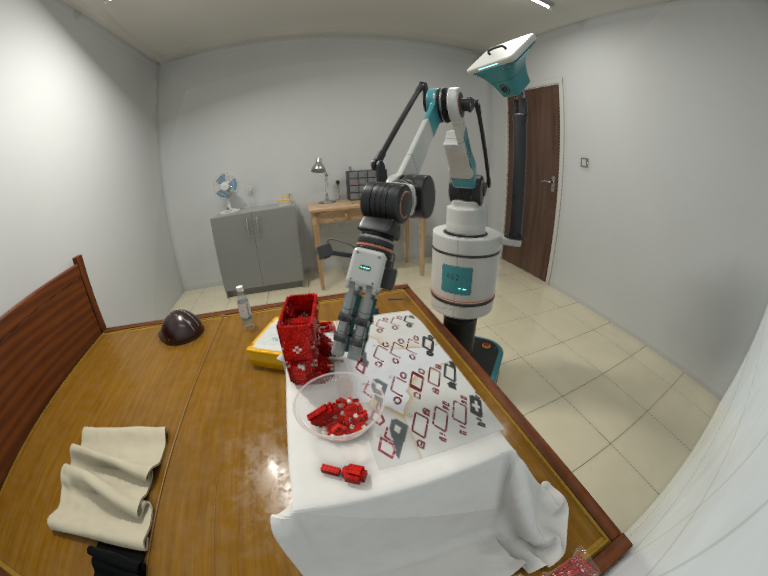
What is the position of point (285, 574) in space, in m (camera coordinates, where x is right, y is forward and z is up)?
(-0.206, 0.376, -0.599)

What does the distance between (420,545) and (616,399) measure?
147.3 cm

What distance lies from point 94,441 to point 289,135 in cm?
285.5

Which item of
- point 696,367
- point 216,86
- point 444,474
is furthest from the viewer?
point 216,86

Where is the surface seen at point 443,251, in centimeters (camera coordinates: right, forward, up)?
(23.2, 112.0, 14.2)

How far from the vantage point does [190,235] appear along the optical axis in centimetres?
261.0

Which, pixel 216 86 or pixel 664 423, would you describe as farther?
pixel 216 86

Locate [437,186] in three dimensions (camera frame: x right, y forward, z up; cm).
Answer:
(61.3, 318.2, 116.3)

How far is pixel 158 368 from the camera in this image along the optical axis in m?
0.98

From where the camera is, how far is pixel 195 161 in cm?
234.1

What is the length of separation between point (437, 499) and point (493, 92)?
3.79 meters

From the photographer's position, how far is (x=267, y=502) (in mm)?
544

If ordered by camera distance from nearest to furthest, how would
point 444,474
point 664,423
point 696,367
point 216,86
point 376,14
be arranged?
1. point 444,474
2. point 664,423
3. point 696,367
4. point 376,14
5. point 216,86

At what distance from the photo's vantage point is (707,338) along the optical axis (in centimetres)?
104.8

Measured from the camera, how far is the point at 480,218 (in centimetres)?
105.2

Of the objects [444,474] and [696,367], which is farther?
[696,367]

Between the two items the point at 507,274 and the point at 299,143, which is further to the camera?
the point at 507,274

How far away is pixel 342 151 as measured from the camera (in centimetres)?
275.4

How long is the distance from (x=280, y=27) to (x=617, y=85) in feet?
9.60

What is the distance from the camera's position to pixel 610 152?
1.64 m

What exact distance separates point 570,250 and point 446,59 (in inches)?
98.03

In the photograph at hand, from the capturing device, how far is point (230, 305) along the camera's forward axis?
8.080 ft

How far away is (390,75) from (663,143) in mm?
2618
